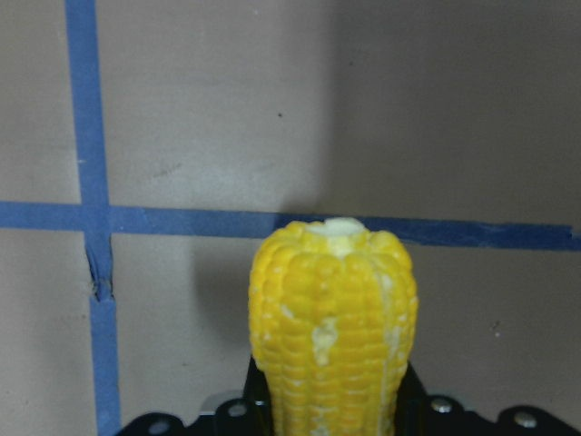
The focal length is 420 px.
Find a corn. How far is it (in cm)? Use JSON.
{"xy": [333, 302], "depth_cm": 12.8}
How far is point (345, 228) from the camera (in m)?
0.14
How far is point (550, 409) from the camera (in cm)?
19.7
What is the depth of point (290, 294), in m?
0.13
